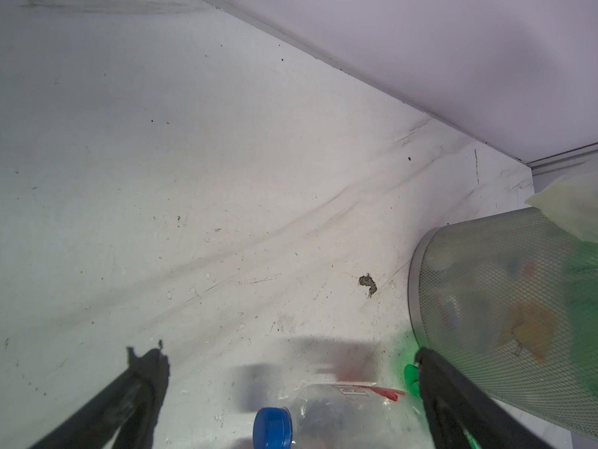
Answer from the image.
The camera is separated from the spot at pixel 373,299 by 32.1 cm.
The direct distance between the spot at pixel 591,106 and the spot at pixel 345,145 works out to 48.1 cm.
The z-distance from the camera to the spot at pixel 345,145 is 33.1 cm.
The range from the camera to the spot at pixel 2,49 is 17.6 cm.
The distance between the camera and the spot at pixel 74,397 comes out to 17.2 cm.
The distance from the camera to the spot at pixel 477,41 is 33.9 cm.
